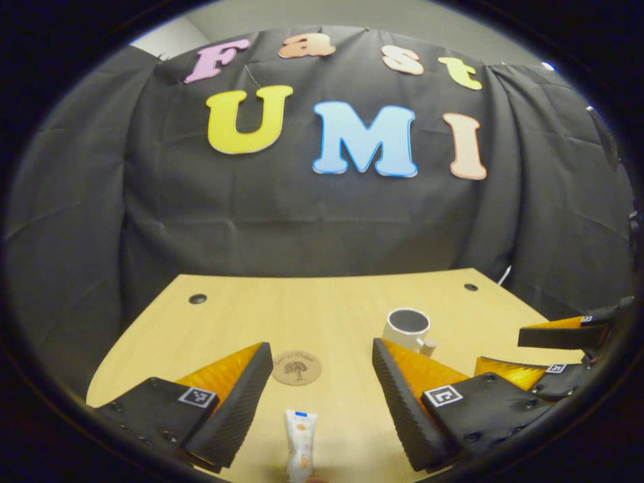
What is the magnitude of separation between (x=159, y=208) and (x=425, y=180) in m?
1.12

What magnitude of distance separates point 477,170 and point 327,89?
722 millimetres

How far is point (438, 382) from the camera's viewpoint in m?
0.07

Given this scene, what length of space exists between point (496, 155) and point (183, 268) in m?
1.54

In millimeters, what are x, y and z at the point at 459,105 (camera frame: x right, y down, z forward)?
(594, -682, 606)

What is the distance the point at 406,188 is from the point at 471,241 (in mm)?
414

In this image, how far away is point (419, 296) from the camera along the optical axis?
61.0cm

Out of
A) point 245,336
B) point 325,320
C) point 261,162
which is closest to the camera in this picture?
point 245,336

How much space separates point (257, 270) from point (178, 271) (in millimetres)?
405

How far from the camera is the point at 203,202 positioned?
752 mm

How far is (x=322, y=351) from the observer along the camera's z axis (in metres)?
0.38

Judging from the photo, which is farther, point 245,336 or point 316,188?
point 316,188

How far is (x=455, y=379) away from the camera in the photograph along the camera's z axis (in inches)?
2.84

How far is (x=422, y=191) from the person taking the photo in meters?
0.74

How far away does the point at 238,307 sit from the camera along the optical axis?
527mm

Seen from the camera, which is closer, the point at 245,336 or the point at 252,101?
the point at 245,336

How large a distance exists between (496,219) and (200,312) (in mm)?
1213

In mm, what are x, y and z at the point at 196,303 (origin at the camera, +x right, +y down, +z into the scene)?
(-363, 199, 519)

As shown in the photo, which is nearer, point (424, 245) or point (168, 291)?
point (168, 291)

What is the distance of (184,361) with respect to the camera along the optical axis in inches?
12.02

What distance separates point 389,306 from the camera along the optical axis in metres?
0.56

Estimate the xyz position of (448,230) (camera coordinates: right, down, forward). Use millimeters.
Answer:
(523, -56, 782)

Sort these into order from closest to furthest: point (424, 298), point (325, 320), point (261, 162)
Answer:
point (325, 320), point (424, 298), point (261, 162)
